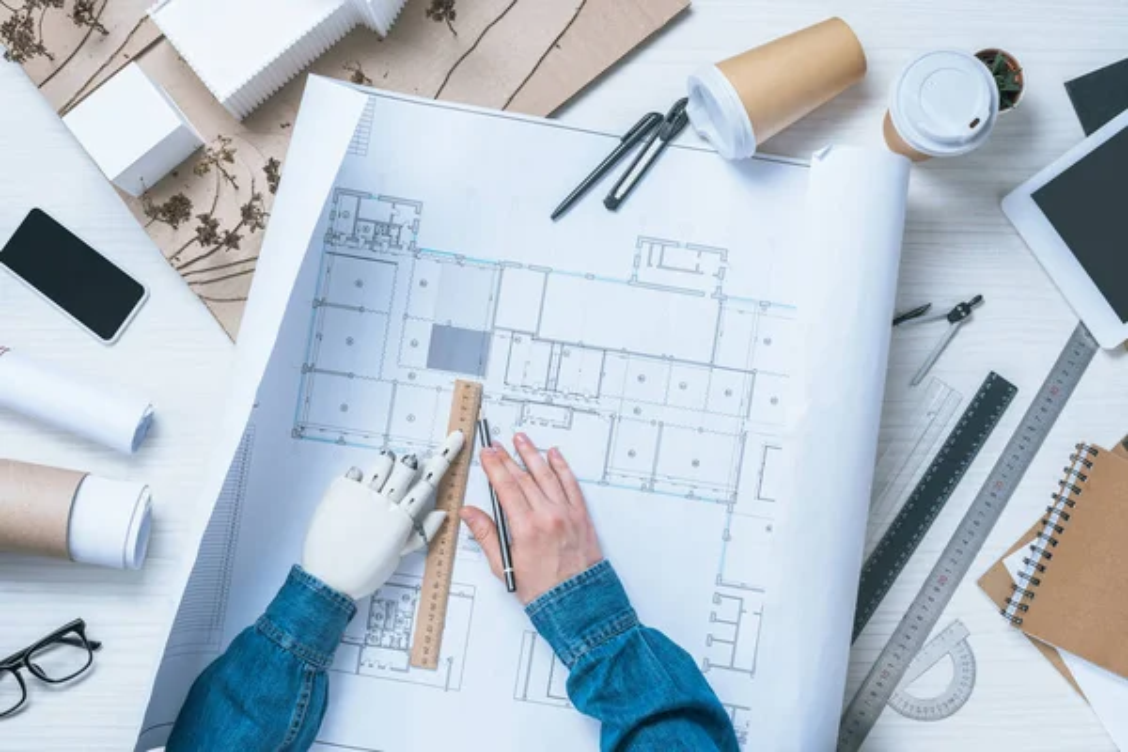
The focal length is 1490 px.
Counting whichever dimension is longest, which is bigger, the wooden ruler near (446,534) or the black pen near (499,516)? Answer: bigger is the wooden ruler
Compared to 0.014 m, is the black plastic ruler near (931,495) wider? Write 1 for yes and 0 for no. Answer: 1
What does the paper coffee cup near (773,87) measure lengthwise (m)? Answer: 0.16 m.
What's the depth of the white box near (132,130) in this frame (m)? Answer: Roughly 1.28 m.
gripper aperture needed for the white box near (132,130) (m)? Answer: Looks like 0.09 m.
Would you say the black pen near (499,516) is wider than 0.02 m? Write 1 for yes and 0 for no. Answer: 0
